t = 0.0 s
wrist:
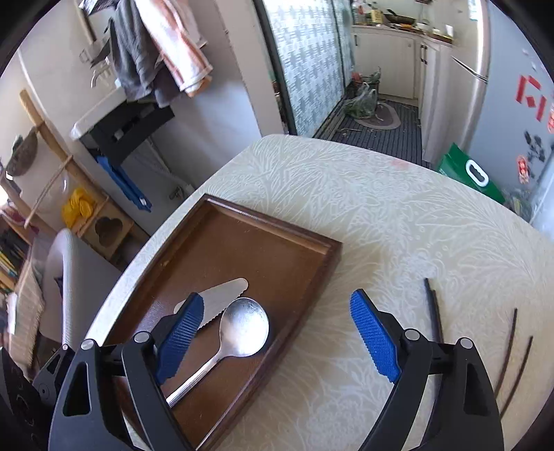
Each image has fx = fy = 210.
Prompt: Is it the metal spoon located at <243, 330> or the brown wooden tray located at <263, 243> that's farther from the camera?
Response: the brown wooden tray

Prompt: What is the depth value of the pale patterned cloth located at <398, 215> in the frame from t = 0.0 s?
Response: about 21.5 centimetres

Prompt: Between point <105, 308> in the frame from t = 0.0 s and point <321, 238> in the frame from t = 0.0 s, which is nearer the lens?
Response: point <321, 238> in the frame from t = 0.0 s

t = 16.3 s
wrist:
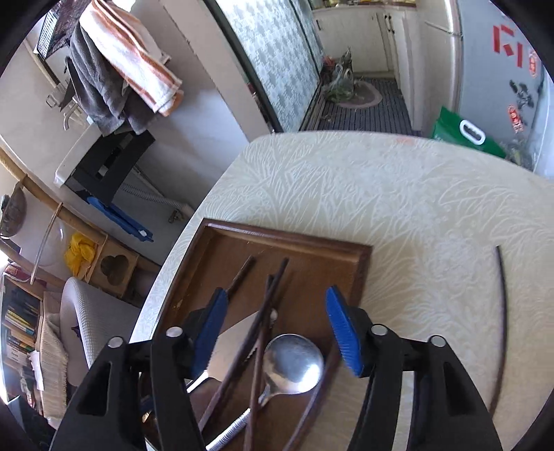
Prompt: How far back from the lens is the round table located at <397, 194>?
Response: about 19.5 centimetres

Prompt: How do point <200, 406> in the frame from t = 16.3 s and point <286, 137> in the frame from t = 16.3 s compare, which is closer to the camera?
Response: point <200, 406> in the frame from t = 16.3 s

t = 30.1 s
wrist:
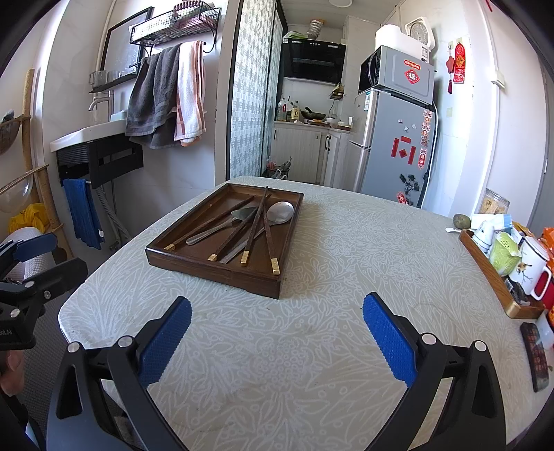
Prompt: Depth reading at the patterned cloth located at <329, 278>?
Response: about 27.0 centimetres

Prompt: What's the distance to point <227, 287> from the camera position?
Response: about 24.2 centimetres

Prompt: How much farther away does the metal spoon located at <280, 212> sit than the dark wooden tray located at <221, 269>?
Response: about 14.9 centimetres

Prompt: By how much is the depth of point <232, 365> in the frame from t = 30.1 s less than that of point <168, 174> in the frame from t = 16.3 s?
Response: 76.1 centimetres

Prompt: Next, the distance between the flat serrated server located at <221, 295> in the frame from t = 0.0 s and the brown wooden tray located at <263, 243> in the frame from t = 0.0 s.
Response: about 6.8 centimetres

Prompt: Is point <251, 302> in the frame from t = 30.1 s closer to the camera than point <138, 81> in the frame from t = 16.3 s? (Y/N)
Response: Y

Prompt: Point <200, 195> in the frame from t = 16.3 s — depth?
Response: about 102.1 centimetres

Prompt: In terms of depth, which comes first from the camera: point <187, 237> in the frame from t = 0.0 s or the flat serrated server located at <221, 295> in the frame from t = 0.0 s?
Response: the flat serrated server located at <221, 295> in the frame from t = 0.0 s

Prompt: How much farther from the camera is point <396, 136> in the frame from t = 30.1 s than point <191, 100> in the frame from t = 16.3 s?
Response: 36.8 centimetres

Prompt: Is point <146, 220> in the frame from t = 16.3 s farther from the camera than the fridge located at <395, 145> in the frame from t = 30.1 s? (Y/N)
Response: Y

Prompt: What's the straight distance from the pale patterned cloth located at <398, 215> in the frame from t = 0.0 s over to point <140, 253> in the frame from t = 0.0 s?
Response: about 35.5 centimetres

